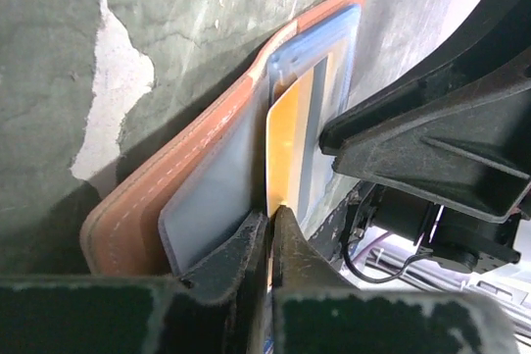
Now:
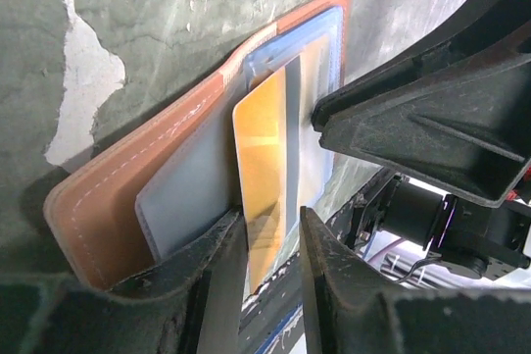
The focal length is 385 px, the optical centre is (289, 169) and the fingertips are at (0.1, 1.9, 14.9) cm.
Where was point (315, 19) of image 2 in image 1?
[336, 19]
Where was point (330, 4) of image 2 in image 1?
[348, 1]
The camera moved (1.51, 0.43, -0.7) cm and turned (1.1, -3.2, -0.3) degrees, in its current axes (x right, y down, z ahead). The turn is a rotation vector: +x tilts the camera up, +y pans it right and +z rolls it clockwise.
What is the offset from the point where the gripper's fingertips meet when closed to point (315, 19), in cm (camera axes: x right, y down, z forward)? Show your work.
In image 1: (336, 19)
Lens distortion: small
Without the rotation = (336, 19) rotated by (-1.1, 3.2, 0.3) degrees = (358, 27)
Disparity in x = 358 − 315 = 43 px
Pixels from centre = 358 − 289 = 69 px
Depth = (focal length × move right − pixels from centre × move ahead) ÷ disparity = (385 × 1.51 − 69 × (-0.7)) ÷ 43 = (581.35 − (-48.3)) ÷ 43 = 629.65 ÷ 43 = 14.6 cm
Right of the camera = (x − centre x) × depth ÷ focal length = (315 − 289) × 14.6 ÷ 385 = 1.0 cm
Down from the camera = (y − centre y) × depth ÷ focal length = (19 − 169) × 14.6 ÷ 385 = -5.7 cm
Offset = (right, down, depth) − fingertips = (1.0, -5.7, 14.6) − (0.1, 1.9, 14.9) = (0.9, -7.6, -0.3) cm
Between the fingers? no
